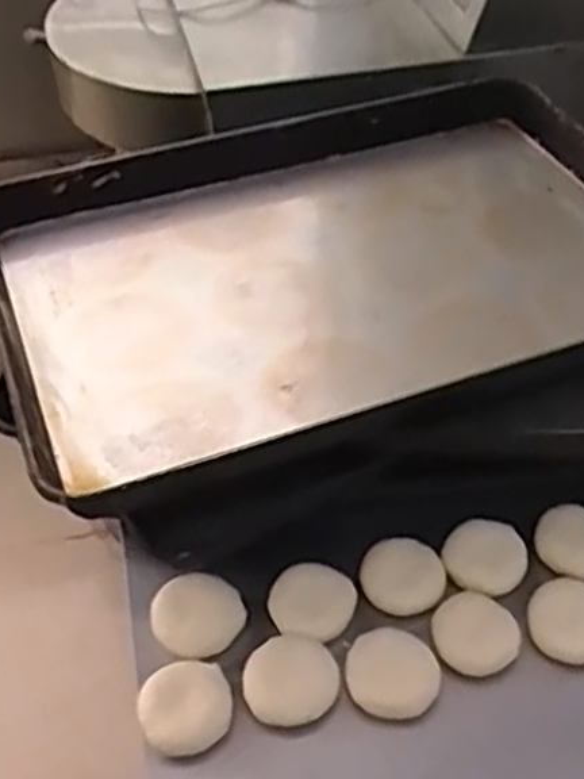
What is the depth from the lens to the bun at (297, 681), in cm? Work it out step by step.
Edges: (242, 681), (341, 681)
Physical size across the line of sight ≈ 7.4 cm
Size in pixels = 341 - 242 = 99 px
Focal length ≈ 900 px
Depth = focal length · physical size / size in pixels = 900 · 7.4 / 99 = 67.3 cm
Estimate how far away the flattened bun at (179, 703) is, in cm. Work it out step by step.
Edges: (186, 660), (186, 757)
Physical size across the line of sight ≈ 7.1 cm
Size in pixels = 757 - 660 = 97 px
Depth = focal length · physical size / size in pixels = 900 · 7.1 / 97 = 65.9 cm
